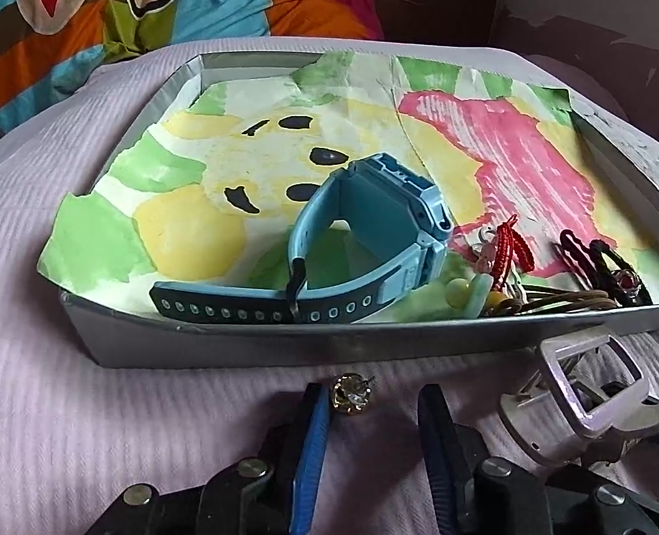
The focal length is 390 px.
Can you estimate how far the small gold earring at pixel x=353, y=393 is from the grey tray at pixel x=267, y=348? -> 3.1 cm
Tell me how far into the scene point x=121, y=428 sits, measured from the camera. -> 9.4 cm
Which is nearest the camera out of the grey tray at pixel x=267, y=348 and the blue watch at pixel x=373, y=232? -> the grey tray
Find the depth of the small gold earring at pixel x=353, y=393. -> 11.5 cm
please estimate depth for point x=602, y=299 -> 11.8 cm
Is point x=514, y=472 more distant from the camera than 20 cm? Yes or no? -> no
